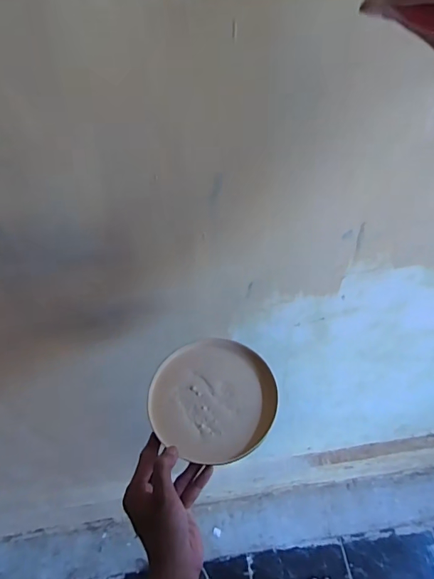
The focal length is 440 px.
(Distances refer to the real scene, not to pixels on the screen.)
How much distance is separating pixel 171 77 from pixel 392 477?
147.5 cm

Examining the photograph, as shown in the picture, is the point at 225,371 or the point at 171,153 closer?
the point at 171,153

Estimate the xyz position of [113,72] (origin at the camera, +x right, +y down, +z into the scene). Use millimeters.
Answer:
(-92, -192, 386)

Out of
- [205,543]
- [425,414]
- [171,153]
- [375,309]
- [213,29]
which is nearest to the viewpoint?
[213,29]

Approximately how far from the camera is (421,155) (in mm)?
506

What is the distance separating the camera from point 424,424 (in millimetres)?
1269

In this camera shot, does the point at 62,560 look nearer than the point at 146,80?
No

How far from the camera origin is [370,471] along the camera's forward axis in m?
1.395

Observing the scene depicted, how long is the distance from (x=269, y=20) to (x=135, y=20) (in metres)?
0.111

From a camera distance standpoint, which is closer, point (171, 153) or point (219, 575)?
point (171, 153)

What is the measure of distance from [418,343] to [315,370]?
0.204 m

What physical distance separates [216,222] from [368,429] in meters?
0.976

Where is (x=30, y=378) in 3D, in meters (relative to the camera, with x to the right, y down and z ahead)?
(-0.340, 0.163, 0.794)

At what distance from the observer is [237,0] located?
1.163 feet

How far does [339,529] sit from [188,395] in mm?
1121

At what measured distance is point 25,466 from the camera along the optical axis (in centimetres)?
111.8

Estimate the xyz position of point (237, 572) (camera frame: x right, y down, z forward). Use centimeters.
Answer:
(6.2, 83.9, 129.0)

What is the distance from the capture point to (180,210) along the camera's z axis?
0.513 meters

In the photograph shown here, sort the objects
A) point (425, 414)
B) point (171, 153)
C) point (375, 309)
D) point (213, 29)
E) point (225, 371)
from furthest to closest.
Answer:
point (425, 414), point (375, 309), point (225, 371), point (171, 153), point (213, 29)

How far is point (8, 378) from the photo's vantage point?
79.9 cm

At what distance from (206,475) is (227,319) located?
0.281 metres

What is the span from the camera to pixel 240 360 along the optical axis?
1.746 ft

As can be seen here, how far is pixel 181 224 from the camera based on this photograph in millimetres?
530
